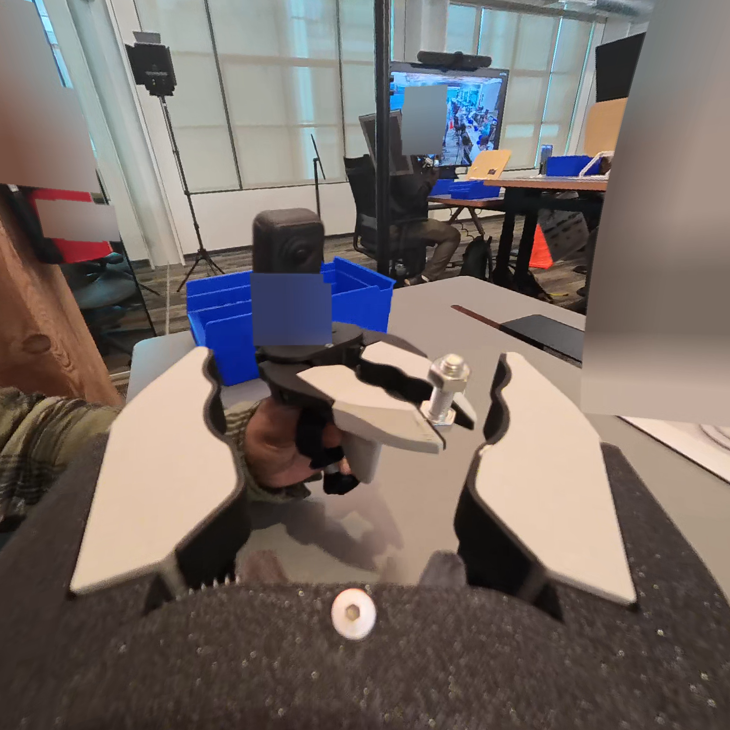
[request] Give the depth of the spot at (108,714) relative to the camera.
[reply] 3.9 centimetres
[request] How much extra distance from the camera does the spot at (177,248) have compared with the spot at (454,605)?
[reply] 428.1 centimetres
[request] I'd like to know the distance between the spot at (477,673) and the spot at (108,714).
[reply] 4.3 centimetres
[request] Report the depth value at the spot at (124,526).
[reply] 6.2 centimetres
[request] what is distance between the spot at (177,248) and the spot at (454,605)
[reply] 509.6 centimetres
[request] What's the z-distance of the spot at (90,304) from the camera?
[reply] 190.9 centimetres
